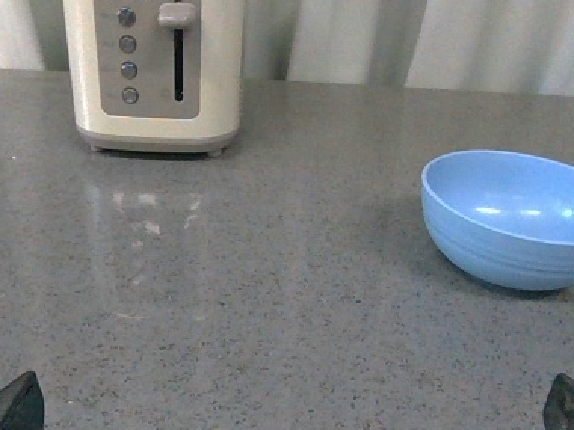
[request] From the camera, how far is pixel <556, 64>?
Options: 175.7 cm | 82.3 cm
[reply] 82.3 cm
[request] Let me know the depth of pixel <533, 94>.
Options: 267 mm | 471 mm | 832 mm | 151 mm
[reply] 832 mm
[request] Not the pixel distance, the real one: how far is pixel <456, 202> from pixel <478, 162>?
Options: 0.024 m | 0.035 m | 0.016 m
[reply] 0.035 m
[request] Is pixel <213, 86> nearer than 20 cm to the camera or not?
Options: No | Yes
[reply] No
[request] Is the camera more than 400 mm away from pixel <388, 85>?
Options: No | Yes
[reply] Yes
